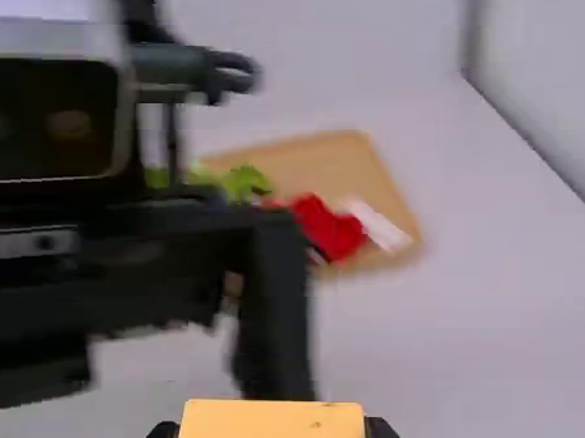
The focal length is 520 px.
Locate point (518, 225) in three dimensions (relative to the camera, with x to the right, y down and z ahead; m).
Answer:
(0.231, 0.007, 0.531)

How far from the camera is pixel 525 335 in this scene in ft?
1.385

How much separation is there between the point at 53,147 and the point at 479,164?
59.6 cm

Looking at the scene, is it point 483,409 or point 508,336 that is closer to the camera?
point 483,409

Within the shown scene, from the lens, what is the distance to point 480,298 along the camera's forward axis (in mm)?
460

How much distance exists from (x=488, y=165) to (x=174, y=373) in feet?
1.418

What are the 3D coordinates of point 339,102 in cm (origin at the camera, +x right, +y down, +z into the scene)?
(7.2, -17.8, 81.3)

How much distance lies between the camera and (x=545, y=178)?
58.8cm

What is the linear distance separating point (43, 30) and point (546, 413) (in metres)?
0.398

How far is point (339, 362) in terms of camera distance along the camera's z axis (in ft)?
1.389

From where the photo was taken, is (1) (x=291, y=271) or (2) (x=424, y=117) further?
(2) (x=424, y=117)

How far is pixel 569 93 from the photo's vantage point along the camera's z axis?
59.1cm

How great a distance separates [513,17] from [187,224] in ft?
2.235

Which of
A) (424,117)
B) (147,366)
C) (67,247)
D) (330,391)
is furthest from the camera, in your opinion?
(424,117)

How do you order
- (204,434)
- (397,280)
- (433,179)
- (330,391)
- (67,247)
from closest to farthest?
(204,434)
(67,247)
(330,391)
(397,280)
(433,179)

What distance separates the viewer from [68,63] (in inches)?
3.39

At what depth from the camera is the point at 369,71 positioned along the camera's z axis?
2.621 ft

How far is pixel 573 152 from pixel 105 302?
59.1 cm

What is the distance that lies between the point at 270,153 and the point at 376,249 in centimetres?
24.8

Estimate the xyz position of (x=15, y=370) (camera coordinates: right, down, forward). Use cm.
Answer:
(-8.4, 4.6, 14.9)

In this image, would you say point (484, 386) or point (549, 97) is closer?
point (484, 386)

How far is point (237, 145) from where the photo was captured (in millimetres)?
752

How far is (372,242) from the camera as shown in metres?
0.527
